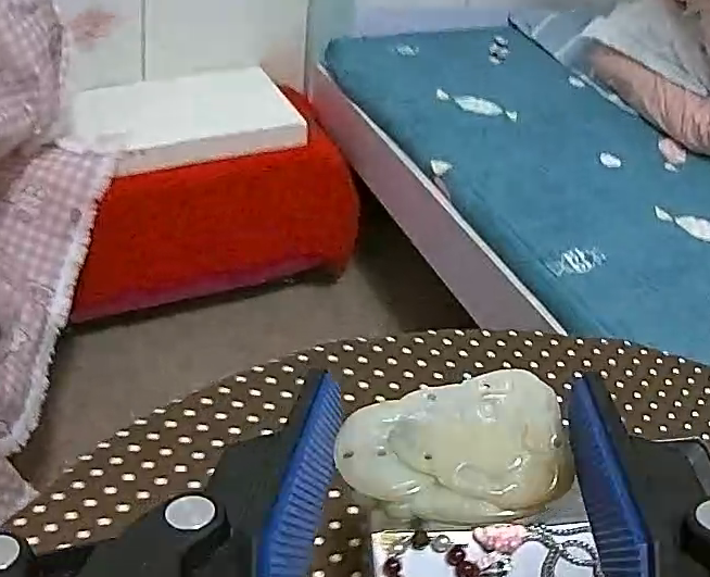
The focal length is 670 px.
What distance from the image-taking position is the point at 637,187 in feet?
3.547

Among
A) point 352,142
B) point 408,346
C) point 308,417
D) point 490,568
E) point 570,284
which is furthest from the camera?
point 352,142

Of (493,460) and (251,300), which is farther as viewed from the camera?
(251,300)

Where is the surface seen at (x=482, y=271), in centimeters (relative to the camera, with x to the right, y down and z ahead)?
(19.1, -2.6, 99.1)

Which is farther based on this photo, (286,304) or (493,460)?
(286,304)

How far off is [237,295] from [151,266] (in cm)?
24.4

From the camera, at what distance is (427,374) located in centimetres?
36.4

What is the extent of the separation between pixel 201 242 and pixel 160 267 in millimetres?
93

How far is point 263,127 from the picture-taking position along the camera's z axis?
1210mm

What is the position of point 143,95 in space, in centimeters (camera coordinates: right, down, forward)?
(-44.7, -38.6, 129.4)

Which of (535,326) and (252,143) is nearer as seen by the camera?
(535,326)

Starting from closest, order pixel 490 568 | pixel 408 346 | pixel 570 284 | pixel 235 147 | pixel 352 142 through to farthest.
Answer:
pixel 490 568, pixel 408 346, pixel 570 284, pixel 235 147, pixel 352 142

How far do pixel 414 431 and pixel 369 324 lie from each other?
50.28 inches

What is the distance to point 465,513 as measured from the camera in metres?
0.113

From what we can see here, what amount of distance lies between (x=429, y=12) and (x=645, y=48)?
1.740 feet

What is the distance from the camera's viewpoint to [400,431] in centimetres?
11.6

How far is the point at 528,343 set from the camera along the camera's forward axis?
0.387 metres

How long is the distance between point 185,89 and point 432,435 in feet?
4.383

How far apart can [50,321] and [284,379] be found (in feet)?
2.554

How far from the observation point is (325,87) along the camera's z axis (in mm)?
1416

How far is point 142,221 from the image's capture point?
1154mm

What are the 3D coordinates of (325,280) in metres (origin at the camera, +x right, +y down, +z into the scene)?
(-0.066, -0.017, 1.480)

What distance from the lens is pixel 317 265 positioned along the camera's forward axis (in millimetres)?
1424
